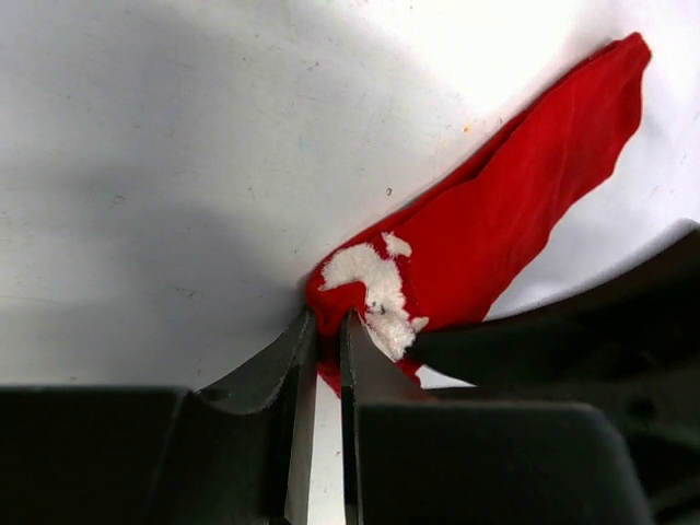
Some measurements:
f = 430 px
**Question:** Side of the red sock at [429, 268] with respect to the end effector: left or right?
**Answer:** Right.

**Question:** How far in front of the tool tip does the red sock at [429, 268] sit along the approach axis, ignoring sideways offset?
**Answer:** 2.9cm.

